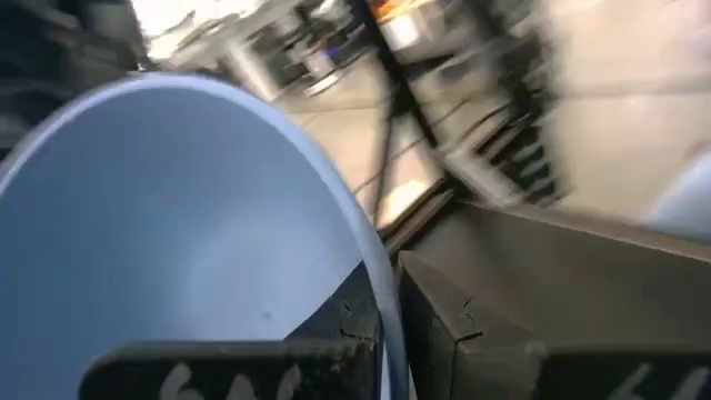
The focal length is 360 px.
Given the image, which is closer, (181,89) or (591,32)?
(181,89)

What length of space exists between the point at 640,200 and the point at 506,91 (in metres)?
1.110

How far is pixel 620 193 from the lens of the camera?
1489 mm

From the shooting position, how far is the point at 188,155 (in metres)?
0.132

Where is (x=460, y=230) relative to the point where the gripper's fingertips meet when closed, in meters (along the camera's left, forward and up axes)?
(-0.154, 0.471, -0.024)

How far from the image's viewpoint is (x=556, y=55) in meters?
2.834

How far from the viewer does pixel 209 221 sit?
153mm

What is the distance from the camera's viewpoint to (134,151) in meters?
0.131

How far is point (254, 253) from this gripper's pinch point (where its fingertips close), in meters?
0.069

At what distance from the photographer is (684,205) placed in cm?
69.5

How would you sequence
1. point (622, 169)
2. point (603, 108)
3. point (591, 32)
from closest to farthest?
point (622, 169), point (603, 108), point (591, 32)

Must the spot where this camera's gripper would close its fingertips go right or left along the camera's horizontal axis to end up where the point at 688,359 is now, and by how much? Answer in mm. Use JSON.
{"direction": "right", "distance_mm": 22}

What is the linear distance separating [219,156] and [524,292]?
409 millimetres

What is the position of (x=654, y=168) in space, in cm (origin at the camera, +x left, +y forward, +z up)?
(-124.5, 149.5, 15.0)

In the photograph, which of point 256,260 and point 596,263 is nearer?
point 256,260

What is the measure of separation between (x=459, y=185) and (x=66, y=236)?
1.901ft

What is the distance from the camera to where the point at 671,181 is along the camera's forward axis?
1400 millimetres

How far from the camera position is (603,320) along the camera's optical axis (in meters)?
0.358

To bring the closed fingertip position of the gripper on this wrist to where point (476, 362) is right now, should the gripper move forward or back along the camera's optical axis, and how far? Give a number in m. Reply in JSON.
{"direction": "back", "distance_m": 0.061}

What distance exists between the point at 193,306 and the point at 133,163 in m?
0.066

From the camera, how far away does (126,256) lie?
15.0 cm

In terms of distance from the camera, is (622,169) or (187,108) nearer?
(187,108)

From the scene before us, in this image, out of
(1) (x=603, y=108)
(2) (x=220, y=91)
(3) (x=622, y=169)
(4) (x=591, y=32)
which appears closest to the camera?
(2) (x=220, y=91)

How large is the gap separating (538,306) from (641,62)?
8.087ft

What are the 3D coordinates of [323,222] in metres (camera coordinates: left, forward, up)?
(0.013, 0.132, -0.007)

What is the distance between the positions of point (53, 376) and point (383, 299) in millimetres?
137

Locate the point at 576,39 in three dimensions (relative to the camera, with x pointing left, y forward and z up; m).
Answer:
(-1.744, 2.857, 1.319)
